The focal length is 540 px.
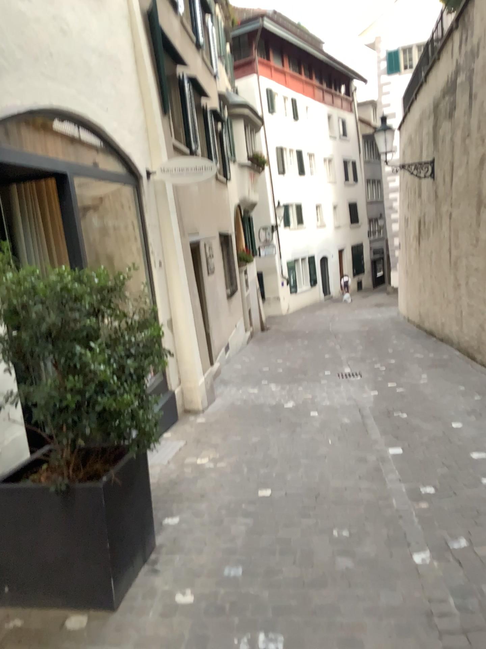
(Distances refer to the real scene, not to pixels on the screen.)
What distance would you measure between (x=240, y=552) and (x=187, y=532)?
1.38 feet

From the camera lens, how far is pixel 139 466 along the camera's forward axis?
283 centimetres

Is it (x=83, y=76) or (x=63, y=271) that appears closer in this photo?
(x=63, y=271)

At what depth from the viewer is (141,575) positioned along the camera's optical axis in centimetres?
276

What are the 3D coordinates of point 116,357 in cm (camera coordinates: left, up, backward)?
(61, -17, -255)

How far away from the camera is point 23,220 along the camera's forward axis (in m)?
4.41

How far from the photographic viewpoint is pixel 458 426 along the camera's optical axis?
15.8 ft

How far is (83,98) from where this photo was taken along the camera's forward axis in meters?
4.25

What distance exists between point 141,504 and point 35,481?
58 centimetres

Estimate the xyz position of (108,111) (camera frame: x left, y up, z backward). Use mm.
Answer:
(1199, 1870, -4773)

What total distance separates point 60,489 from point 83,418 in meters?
0.32

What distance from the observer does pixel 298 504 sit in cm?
351

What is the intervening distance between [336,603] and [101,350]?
5.16 ft

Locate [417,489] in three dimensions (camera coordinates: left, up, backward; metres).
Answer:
(-1.17, -1.12, -3.62)

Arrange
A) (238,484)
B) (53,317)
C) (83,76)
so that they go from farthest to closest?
(83,76) > (238,484) > (53,317)

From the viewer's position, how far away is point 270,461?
4348 millimetres

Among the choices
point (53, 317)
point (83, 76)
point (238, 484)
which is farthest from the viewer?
point (83, 76)

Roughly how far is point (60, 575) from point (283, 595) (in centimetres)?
105

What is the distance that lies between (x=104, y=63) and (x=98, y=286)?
316 centimetres

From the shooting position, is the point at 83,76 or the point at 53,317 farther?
the point at 83,76

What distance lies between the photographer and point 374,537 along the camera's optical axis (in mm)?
3018

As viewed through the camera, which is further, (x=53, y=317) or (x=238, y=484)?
(x=238, y=484)

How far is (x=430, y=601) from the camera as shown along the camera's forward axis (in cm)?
241
